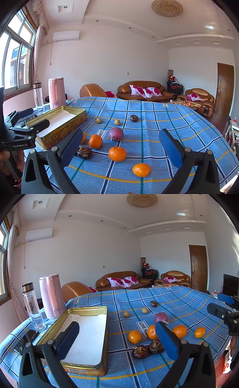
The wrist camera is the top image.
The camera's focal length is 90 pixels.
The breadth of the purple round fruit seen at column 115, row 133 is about 5.0 centimeters.
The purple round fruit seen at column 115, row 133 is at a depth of 27.8 centimeters.
